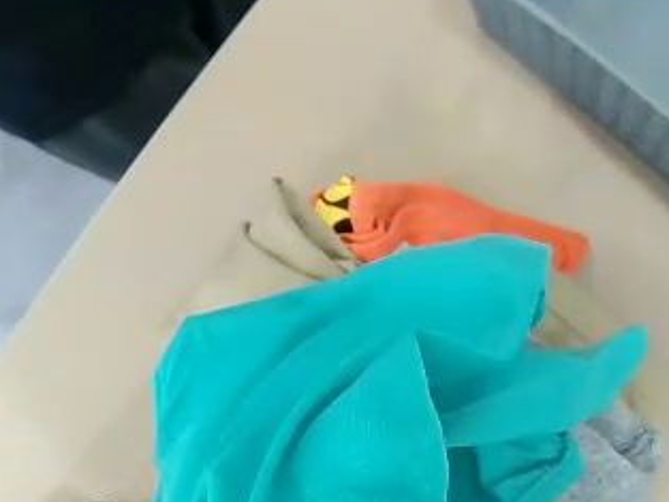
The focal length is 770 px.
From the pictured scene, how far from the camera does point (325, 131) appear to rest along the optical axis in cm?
53.7

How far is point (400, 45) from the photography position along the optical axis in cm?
53.1

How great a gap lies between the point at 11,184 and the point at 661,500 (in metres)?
1.488

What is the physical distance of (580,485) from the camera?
0.373 meters

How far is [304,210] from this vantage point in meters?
0.439

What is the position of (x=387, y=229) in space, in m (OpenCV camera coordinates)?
(0.031, -0.013, 0.446)

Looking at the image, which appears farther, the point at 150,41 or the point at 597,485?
the point at 150,41

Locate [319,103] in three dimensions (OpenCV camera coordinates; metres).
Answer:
(-0.009, -0.105, 0.540)

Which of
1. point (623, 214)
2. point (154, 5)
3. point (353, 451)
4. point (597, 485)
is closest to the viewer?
point (353, 451)

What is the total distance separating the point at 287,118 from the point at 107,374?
0.232 metres

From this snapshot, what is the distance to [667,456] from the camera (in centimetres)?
46.3

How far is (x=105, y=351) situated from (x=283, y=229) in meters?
0.166

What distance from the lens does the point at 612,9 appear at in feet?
1.626

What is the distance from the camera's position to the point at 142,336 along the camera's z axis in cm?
55.4

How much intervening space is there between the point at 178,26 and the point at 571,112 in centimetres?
36.2

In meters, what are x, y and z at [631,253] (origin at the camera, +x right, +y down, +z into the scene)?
(0.195, -0.004, 0.484)

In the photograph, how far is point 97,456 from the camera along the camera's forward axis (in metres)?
0.554

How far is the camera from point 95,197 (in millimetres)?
1539

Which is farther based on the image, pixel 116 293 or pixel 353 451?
pixel 116 293

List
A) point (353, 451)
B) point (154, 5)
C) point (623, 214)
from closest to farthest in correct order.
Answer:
point (353, 451) < point (623, 214) < point (154, 5)

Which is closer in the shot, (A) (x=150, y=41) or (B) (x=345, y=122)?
(B) (x=345, y=122)

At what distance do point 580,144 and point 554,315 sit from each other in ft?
0.415

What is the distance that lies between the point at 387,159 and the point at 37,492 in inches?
14.77
